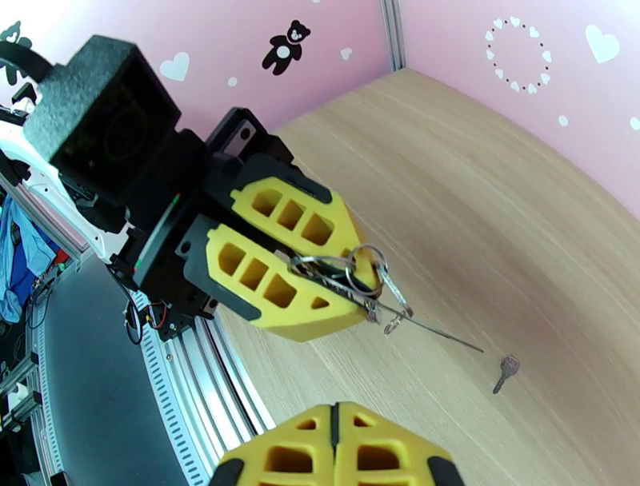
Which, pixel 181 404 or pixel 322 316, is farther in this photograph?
pixel 181 404

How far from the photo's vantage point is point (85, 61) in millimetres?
61

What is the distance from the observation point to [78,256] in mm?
681

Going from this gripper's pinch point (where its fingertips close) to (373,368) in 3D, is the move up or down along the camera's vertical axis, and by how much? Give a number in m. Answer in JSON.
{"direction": "down", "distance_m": 0.098}

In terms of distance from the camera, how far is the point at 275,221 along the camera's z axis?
0.399ft

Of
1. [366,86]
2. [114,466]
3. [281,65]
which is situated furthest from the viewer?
[366,86]

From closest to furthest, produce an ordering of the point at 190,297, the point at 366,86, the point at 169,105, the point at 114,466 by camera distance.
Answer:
the point at 169,105
the point at 190,297
the point at 114,466
the point at 366,86

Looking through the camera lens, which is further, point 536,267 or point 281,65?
point 281,65

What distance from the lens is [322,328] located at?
0.371ft

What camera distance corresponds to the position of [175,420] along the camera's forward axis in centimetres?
40.5

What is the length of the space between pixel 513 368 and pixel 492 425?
3.07 inches

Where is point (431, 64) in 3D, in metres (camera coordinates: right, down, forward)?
(0.265, -0.492, 0.750)

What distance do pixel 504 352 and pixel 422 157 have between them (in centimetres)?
38.1

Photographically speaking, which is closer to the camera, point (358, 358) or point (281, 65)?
point (358, 358)

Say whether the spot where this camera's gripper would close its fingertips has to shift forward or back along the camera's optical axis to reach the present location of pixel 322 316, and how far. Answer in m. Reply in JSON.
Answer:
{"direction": "forward", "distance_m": 0.019}

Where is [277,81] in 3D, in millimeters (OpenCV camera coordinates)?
(-132, -420, 744)

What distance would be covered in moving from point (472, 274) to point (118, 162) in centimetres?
45.1

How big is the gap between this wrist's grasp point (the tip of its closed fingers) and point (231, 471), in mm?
40

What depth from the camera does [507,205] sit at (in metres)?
0.50

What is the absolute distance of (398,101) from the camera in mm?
724

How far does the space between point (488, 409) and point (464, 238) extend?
0.838 feet

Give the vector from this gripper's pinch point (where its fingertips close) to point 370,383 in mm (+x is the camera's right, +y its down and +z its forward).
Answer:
(46, 115, 304)

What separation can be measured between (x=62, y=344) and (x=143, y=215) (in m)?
0.67

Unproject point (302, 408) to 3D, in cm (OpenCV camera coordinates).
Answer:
(-3.5, 19.8, 39.1)

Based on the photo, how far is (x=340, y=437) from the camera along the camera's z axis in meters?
0.07

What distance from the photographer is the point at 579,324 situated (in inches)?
14.21

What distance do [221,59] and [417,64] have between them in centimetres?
52.3
